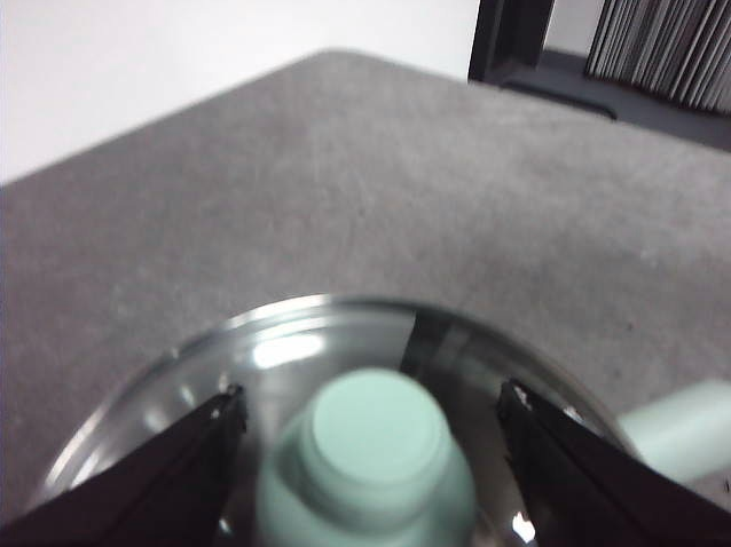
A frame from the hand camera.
- distance from camera to the point at x=155, y=475: 0.093 m
- nearest to cam (the point at x=549, y=267|the lid knob): the lid knob
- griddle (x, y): griddle not visible
